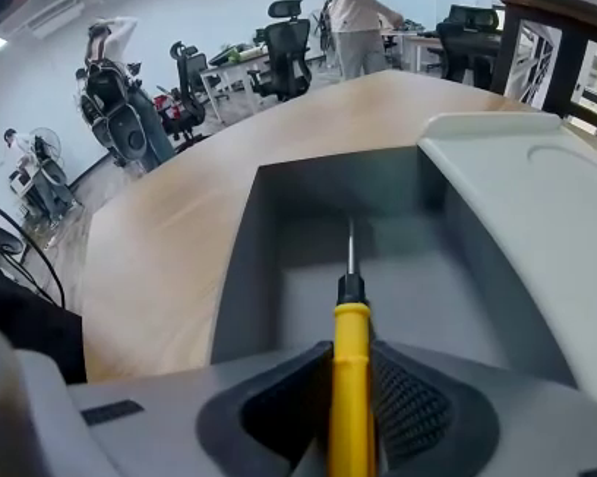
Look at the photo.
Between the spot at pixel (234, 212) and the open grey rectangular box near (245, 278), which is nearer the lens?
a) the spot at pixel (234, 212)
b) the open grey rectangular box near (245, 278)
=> b)
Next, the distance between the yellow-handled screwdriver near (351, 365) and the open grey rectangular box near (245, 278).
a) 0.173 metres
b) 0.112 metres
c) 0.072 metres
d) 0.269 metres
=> c)
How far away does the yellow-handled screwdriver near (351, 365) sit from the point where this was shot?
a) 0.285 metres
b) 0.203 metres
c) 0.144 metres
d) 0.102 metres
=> d)
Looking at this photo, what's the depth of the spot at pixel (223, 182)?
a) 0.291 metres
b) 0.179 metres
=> a)
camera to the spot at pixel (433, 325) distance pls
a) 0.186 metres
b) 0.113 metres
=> b)
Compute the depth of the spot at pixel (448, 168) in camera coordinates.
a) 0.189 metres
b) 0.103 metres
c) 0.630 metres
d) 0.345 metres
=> b)
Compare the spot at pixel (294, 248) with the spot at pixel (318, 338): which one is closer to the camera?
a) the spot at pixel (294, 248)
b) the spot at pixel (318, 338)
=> b)
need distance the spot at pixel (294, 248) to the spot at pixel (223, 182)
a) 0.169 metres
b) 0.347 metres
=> a)
